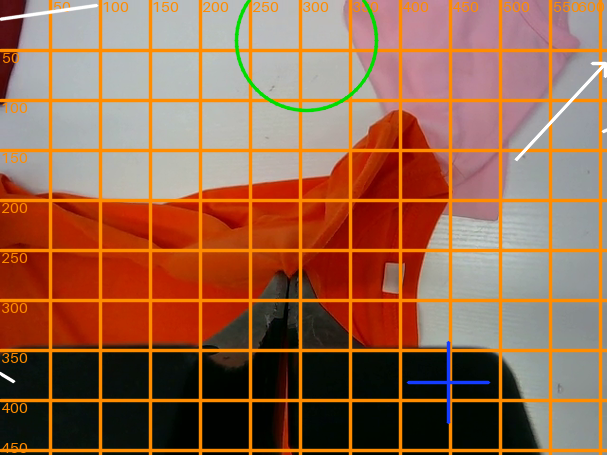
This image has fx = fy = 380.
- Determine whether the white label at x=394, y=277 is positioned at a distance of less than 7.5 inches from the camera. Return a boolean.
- False
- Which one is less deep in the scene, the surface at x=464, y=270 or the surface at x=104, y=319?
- The surface at x=464, y=270.
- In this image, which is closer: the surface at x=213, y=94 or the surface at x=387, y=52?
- The surface at x=387, y=52.
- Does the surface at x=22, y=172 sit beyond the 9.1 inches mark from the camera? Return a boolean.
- True
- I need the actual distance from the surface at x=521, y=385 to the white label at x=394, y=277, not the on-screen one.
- 5.3 inches.
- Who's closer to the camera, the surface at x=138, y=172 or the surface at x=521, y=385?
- The surface at x=521, y=385.
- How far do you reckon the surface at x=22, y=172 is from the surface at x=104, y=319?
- 8.2 inches.
